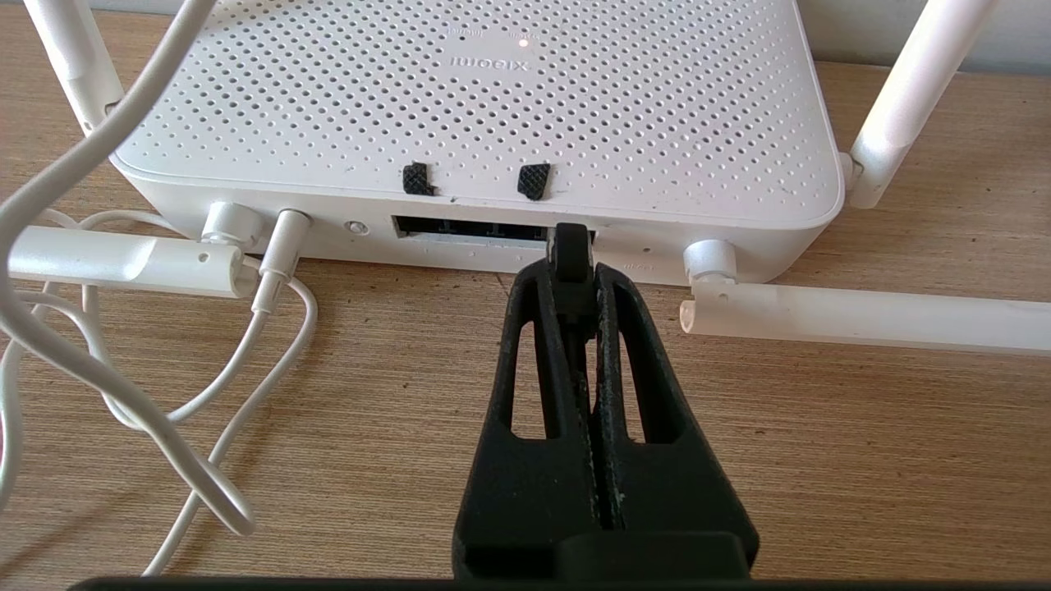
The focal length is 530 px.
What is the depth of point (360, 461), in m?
0.136
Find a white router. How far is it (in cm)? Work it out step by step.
Position in the image: (454, 124)
Edges: (126, 176), (892, 176)
Apparent size = 892 - 126 = 766 px
True size: about 20.7 cm
Depth = focal length * true size / apparent size = 530 * 20.7 / 766 = 14.3 cm
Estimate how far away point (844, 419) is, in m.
0.146
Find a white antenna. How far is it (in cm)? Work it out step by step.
Position in the image: (939, 56)
Edges: (887, 80), (933, 108)
Apparent size = sqrt((933 - 887)^2 + (108 - 80)^2) = 54 px
True size: about 1.4 cm
Depth = focal length * true size / apparent size = 530 * 1.4 / 54 = 13.7 cm
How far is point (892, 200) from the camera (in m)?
0.181
